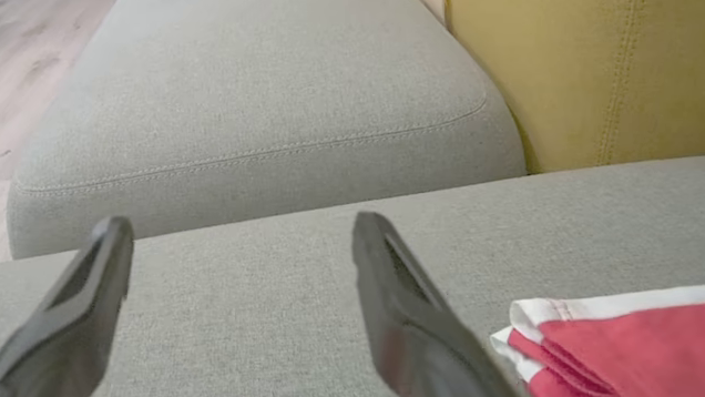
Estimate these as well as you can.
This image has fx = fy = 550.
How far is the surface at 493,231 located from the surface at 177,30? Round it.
It's about 0.57 meters.
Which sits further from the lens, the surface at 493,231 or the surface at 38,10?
The surface at 38,10 is further away.
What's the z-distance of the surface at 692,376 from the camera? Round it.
About 0.21 meters.
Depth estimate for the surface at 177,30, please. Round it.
0.74 meters.
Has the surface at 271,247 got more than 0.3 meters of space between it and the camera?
Yes.
